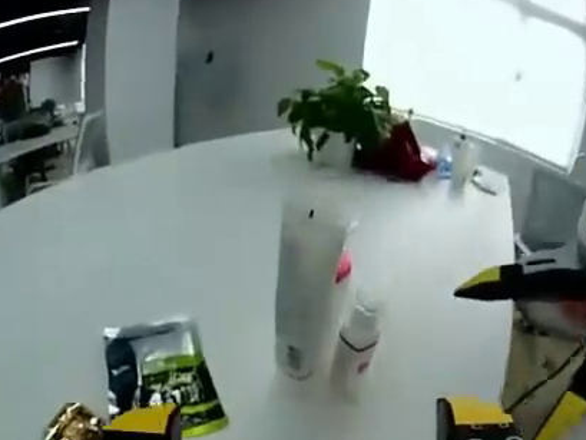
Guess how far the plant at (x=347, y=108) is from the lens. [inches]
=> 31.8 inches
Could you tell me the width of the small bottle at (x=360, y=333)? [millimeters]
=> 32 millimeters
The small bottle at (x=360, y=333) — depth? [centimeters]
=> 23.6 centimeters
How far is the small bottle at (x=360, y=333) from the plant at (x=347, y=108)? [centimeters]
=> 77.7 centimeters
